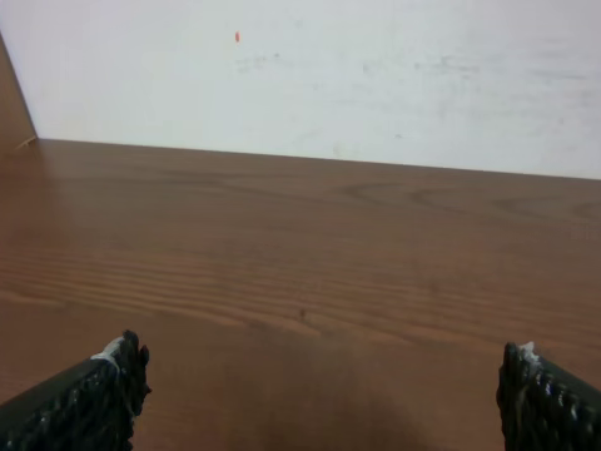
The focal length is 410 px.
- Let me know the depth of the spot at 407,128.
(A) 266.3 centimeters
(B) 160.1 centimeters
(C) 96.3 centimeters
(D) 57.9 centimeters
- D
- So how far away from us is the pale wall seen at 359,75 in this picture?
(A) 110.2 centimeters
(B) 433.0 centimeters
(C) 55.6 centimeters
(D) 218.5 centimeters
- C
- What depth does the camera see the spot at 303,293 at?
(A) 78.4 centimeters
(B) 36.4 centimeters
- B
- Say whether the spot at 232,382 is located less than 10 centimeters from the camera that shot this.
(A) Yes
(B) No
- B
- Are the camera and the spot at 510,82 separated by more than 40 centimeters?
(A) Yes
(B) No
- A
